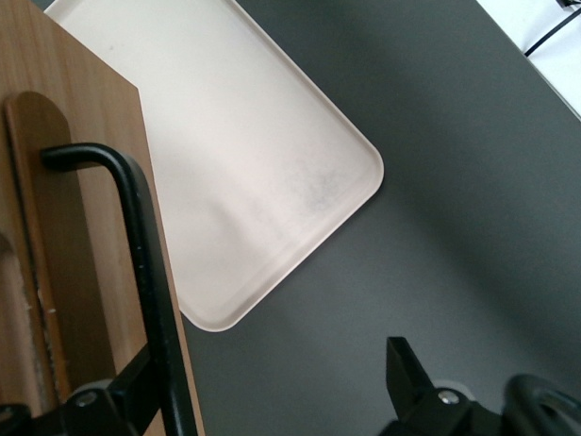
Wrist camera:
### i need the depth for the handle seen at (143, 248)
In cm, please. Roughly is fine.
About 13 cm from the camera.

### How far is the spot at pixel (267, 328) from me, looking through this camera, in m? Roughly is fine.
About 0.40 m from the camera.

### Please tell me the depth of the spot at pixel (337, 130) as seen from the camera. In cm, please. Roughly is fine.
The depth is 39 cm.

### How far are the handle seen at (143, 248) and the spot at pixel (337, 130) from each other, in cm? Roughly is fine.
approx 30 cm

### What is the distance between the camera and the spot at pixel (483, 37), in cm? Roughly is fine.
Around 38 cm.

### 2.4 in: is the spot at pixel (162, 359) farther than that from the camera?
yep

